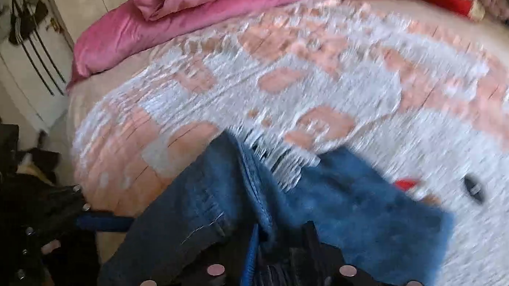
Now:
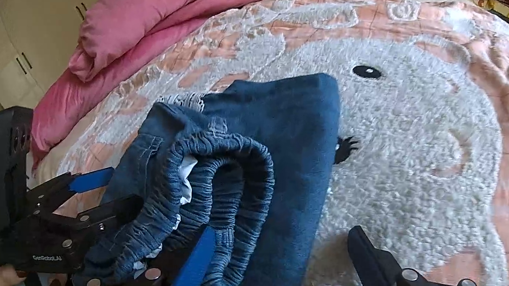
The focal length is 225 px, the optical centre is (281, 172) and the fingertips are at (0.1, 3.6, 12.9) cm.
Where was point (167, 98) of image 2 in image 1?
[246, 130]
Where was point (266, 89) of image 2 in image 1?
[385, 200]
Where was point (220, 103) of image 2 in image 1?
[321, 184]
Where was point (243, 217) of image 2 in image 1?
out of view
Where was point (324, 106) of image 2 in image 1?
[433, 260]
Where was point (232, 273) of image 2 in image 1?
out of view
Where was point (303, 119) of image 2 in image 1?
[411, 271]
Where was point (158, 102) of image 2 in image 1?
[231, 133]
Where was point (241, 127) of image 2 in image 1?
[340, 241]
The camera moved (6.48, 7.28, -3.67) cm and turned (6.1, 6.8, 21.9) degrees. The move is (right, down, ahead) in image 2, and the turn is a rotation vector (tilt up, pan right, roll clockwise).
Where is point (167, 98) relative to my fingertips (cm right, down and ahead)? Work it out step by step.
In image 1: (246, 130)
Lens distortion: too large to triangulate
Depth ≈ 18.8 cm
Right of the camera ≈ -11.0 cm
Down from the camera ≈ -7.1 cm
From the fingertips = (right, down, depth) − fingertips = (-11.0, -7.1, 18.8) − (0.1, 3.6, 12.9) = (-11.1, -10.7, 5.9) cm
Would closing now pinch that exact spot? no
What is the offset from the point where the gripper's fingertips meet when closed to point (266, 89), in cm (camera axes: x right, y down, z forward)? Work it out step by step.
In image 1: (385, 200)
Lens distortion: small
With the camera's turn undone = (385, 200) rotated by (-6.1, -6.8, -21.9) degrees = (363, 188)
Parallax in y = 188 − 89 = 99 px
Pixels from centre = 188 − 172 = 16 px
Depth = (focal length × move down − pixels from centre × move ahead) / parallax = (225 × 7.28 − 16 × (-3.67)) / 99 = (1638 − (-58.72)) / 99 = 1696.72 / 99 = 17.1 cm
Right of the camera ≈ -1.2 cm
Down from the camera ≈ -6.6 cm
From the fingertips = (right, down, depth) − fingertips = (-1.2, -6.6, 17.1) − (0.1, 3.6, 12.9) = (-1.3, -10.2, 4.2) cm
Would closing now pinch that exact spot? no
